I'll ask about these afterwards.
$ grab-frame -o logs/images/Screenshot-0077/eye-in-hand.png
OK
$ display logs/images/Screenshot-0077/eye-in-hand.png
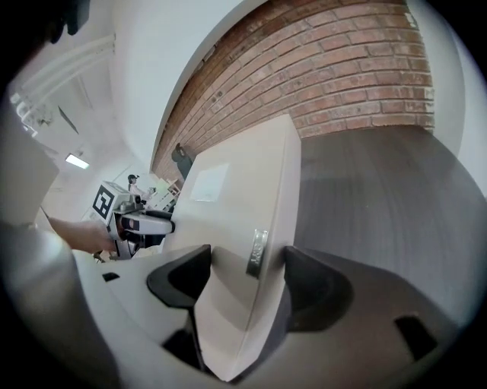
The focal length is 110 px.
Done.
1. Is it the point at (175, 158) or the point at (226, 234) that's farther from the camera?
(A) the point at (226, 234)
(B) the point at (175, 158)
B
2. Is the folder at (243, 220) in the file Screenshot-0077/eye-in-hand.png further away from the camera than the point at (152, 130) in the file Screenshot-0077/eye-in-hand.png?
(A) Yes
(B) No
B
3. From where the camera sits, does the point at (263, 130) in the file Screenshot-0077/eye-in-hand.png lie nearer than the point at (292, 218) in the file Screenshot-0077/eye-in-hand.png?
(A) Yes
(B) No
B
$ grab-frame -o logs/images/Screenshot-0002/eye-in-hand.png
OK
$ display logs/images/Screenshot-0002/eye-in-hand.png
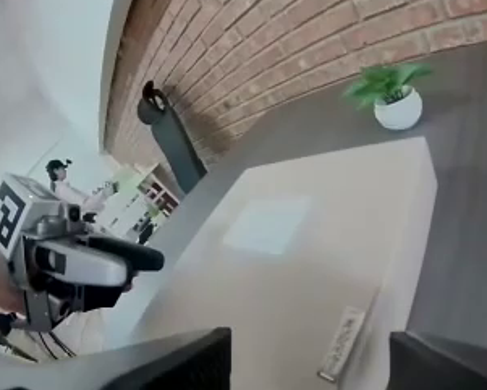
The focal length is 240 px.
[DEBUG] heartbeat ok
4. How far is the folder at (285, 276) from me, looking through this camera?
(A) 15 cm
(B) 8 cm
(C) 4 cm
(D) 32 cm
A
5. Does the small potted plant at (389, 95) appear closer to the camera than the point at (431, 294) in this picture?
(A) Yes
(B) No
B
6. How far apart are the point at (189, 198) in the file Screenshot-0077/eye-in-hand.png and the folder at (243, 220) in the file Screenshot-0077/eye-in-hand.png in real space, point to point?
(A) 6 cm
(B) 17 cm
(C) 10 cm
C
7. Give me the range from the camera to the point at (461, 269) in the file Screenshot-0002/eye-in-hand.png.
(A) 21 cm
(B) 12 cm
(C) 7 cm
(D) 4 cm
B
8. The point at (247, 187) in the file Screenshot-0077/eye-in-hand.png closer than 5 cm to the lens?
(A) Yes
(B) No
B
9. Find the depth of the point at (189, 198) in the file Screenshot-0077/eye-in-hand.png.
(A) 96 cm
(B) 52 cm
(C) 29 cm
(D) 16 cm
D
